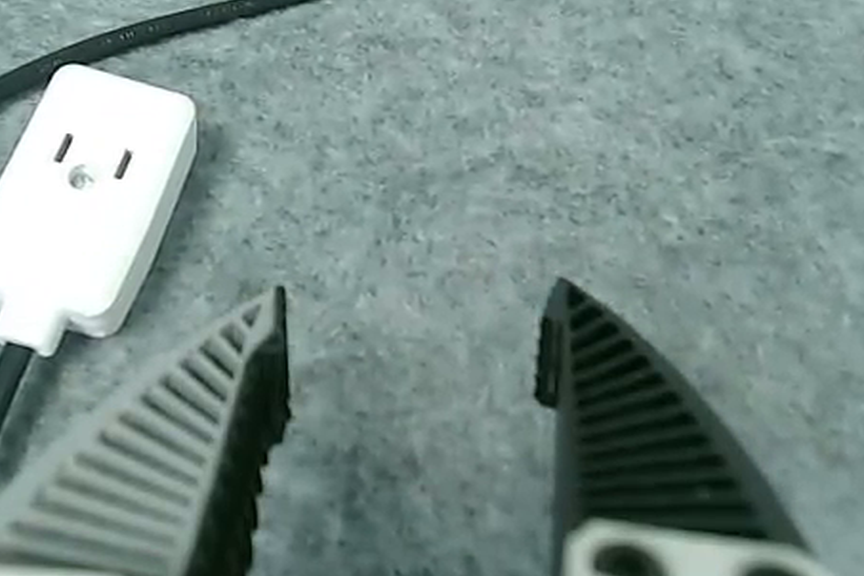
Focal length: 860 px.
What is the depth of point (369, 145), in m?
0.20
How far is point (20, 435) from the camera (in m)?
0.16
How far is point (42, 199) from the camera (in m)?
0.16
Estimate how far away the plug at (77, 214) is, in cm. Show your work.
Physical size: about 5.4 cm
Edges: (24, 346), (131, 81)
Size in the image = sqrt((131 - 24)^2 + (346 - 81)^2) = 286 px
Depth = focal length * physical size / size in the image = 860 * 5.4 / 286 = 16.2 cm
